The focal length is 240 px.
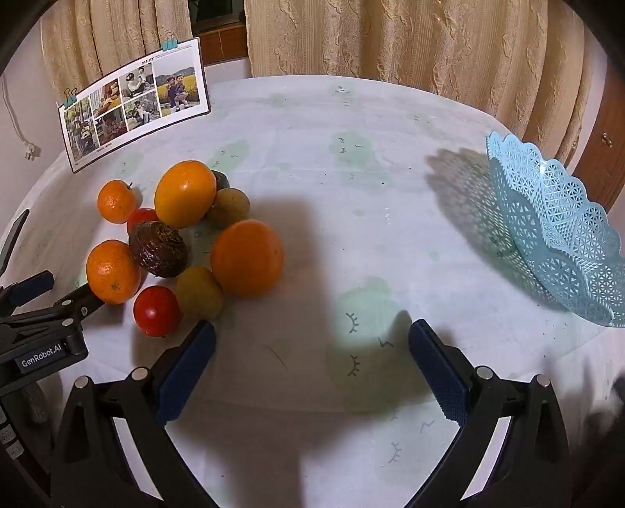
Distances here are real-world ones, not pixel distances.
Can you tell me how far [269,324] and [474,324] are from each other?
115 mm

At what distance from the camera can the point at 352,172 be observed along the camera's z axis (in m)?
0.19

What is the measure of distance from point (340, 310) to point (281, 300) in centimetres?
3.1

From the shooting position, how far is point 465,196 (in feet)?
0.58

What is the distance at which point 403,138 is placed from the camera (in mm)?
238

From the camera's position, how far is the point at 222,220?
147 millimetres

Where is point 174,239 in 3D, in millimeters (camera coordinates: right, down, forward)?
(-78, -10, 122)

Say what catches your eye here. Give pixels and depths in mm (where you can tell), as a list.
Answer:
- tablecloth (312, 164): 199 mm
- blue lattice basket (554, 234)

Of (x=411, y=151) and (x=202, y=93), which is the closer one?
(x=411, y=151)

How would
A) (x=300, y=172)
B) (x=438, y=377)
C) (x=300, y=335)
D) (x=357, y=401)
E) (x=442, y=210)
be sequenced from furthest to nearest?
1. (x=300, y=172)
2. (x=442, y=210)
3. (x=300, y=335)
4. (x=357, y=401)
5. (x=438, y=377)

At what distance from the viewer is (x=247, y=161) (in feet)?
0.68

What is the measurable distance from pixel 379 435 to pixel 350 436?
0.044ft

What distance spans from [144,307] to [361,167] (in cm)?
19.1

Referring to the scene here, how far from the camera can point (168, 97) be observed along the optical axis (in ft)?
0.89

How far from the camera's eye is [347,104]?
301 millimetres

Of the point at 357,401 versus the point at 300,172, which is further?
the point at 300,172

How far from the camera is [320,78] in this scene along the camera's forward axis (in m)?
0.34

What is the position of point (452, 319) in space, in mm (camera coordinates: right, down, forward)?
(80, 35, 113)
